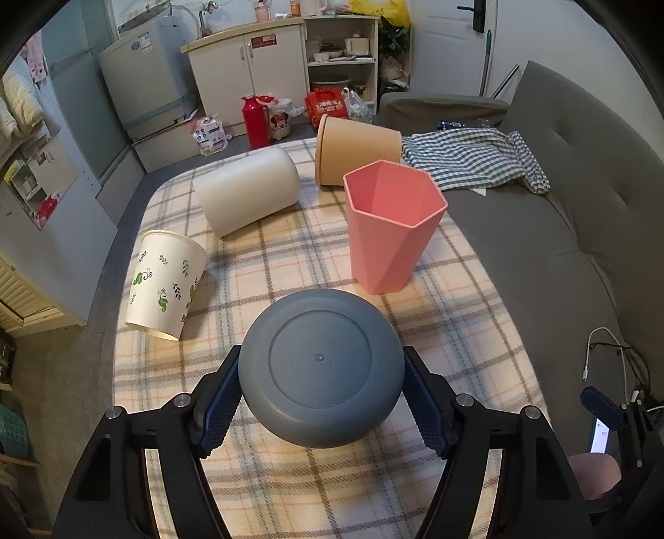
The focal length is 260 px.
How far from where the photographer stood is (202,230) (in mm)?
276

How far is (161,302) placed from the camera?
6.75 inches

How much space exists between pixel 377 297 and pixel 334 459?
0.136 meters

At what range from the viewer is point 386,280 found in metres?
0.195

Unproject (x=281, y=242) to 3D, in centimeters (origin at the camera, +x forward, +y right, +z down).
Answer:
(25.7, -4.2, -4.3)

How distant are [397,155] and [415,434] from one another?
0.845ft

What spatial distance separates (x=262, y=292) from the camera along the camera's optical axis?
227mm

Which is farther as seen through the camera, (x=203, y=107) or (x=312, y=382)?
(x=203, y=107)

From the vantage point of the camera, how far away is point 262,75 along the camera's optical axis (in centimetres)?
116.4

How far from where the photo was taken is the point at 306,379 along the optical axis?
85 mm

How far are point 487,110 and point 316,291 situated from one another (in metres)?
1.101

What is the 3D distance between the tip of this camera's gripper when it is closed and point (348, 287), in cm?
10.1

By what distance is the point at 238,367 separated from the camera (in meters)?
0.094

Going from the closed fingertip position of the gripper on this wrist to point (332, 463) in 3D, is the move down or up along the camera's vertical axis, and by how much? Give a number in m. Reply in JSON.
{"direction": "down", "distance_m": 0.093}

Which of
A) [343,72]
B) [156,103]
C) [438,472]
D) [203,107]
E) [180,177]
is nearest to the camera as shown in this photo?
[438,472]

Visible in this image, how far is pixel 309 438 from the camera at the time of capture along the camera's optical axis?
0.078 metres

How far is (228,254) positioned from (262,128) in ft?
4.340

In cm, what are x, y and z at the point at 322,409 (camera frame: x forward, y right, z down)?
(7.9, 0.0, 4.2)

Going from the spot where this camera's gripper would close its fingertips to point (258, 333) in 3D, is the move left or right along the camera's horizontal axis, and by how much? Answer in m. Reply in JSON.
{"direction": "left", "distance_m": 0.025}

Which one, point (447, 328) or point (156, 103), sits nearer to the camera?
point (447, 328)

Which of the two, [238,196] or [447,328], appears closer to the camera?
[447,328]

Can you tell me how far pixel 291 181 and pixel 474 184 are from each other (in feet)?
1.965

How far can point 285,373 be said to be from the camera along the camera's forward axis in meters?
0.087

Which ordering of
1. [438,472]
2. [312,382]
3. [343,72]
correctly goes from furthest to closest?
[343,72] → [438,472] → [312,382]

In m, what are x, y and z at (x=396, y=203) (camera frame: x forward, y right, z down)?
(0.187, 0.058, -0.063)

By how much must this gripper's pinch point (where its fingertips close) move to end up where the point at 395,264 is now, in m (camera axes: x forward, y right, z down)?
(0.040, 0.051, -0.048)

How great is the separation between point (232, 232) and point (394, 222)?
0.196 m
